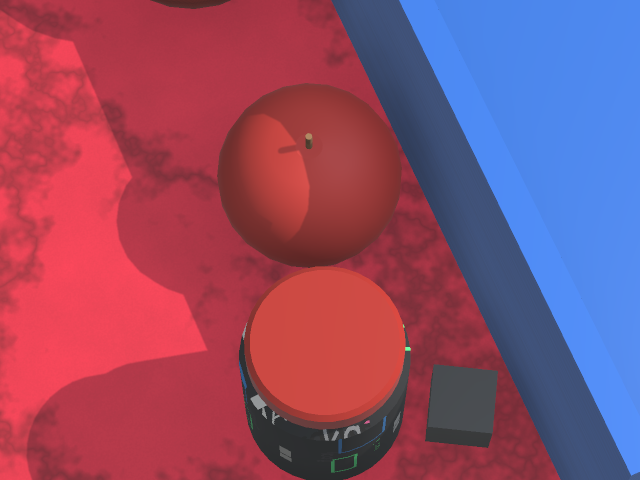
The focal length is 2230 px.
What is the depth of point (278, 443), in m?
0.811
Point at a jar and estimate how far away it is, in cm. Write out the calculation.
Location: (324, 373)
Opposite edges: (240, 373), (408, 373)
Apparent span = 408 - 240 = 168 px
Real span: about 5.9 cm
Depth = focal length * real span / apparent span = 2230 * 5.9 / 168 = 78.3 cm
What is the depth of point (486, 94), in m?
0.903
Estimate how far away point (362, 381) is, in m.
0.770
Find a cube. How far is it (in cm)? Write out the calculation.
Location: (461, 406)
Opposite edges: (429, 402), (494, 409)
Apparent span = sqrt((494 - 429)^2 + (409 - 402)^2) = 65 px
Real span: about 2.4 cm
Depth = focal length * real span / apparent span = 2230 * 2.4 / 65 = 82.3 cm
